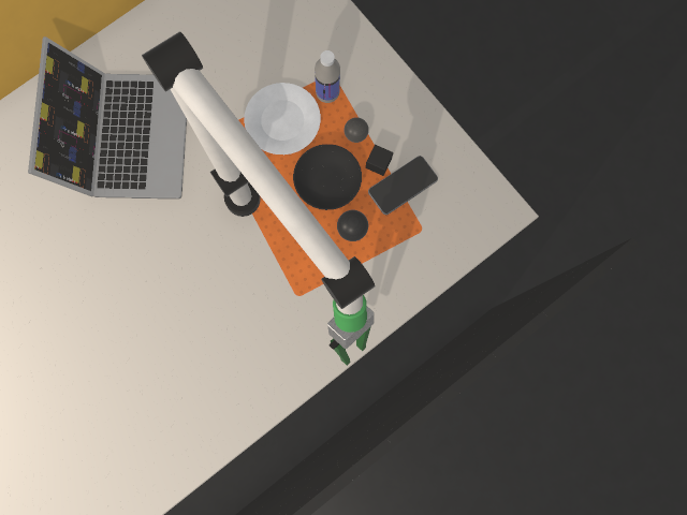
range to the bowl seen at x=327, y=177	157 cm.
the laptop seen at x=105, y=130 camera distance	157 cm.
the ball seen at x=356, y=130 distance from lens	154 cm.
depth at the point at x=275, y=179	104 cm.
